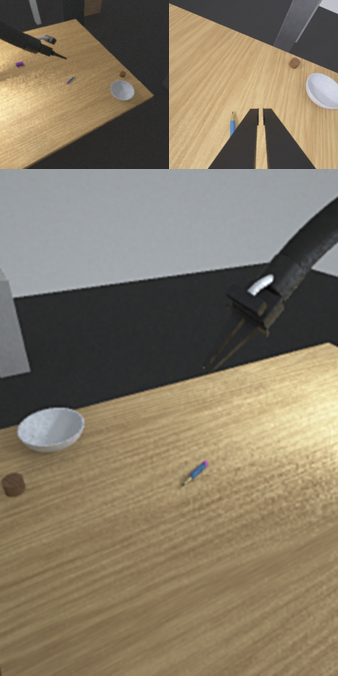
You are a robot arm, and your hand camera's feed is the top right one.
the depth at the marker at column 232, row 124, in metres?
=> 0.330
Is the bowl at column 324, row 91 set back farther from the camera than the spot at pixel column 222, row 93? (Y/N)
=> Y
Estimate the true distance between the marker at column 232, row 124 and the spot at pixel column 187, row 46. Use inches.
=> 13.9
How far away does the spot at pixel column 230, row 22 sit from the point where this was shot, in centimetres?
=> 212.1
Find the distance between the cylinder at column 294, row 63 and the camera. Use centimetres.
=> 50.7
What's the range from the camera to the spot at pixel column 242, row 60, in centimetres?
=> 49.2
